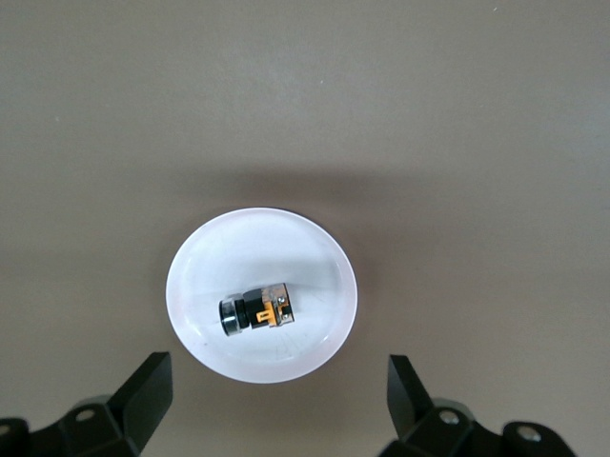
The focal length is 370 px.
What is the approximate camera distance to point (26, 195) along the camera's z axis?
0.35 meters

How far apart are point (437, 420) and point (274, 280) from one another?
276 millimetres

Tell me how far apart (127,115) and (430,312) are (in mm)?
351

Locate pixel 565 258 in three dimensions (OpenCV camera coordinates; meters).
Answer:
(0.262, 0.029, 0.371)

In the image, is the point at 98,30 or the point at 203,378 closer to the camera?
the point at 98,30

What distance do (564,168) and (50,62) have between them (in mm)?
478

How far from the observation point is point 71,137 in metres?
0.33

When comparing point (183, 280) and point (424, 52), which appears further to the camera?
point (183, 280)

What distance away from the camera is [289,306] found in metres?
0.34

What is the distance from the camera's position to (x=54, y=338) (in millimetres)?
383

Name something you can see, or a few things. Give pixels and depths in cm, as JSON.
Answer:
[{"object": "plate", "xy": [286, 243], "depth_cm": 36.0}, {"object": "orange switch", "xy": [258, 312], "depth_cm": 33.9}]

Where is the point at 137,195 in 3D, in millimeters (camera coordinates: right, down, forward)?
(-161, -33, 348)

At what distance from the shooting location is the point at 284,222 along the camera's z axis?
13.88 inches

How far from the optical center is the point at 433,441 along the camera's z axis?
0.10 m

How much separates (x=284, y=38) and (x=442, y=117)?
0.16 m

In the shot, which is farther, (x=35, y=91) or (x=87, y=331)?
(x=87, y=331)

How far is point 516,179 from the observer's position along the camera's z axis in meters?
0.35

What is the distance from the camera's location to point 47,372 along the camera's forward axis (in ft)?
1.29
